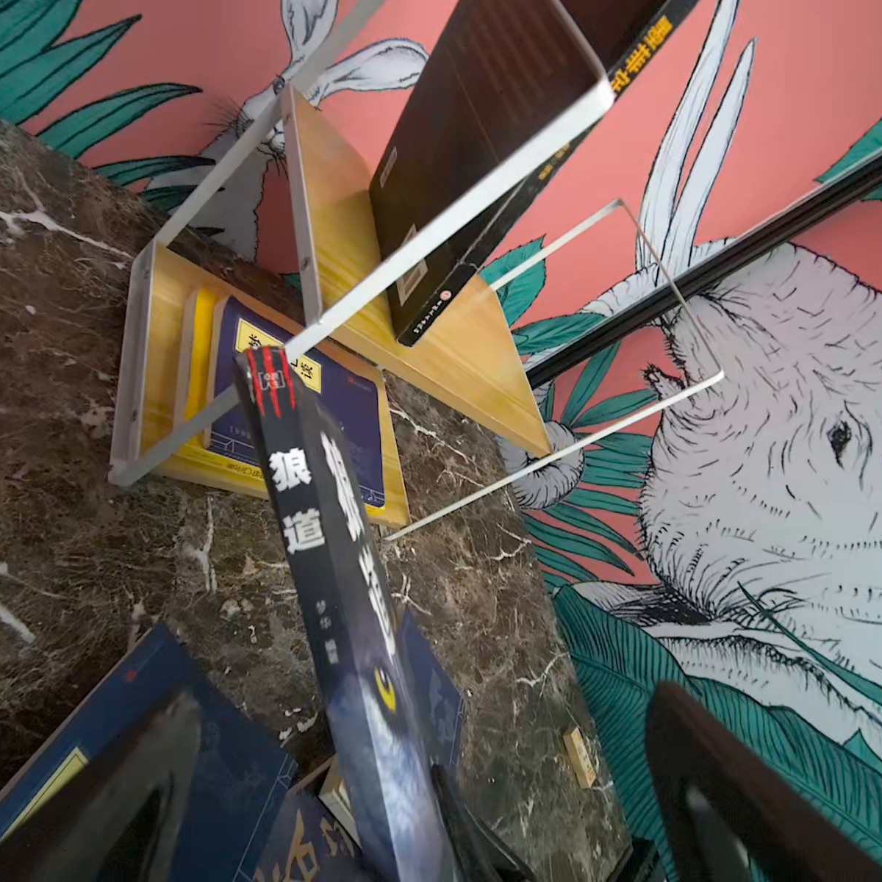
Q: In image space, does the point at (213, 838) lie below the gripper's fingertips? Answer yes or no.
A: Yes
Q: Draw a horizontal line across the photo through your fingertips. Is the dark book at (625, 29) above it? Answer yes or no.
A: Yes
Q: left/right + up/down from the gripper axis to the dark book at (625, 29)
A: Right 8.3 cm and up 13.0 cm
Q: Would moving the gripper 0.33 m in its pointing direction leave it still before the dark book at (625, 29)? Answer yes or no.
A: No
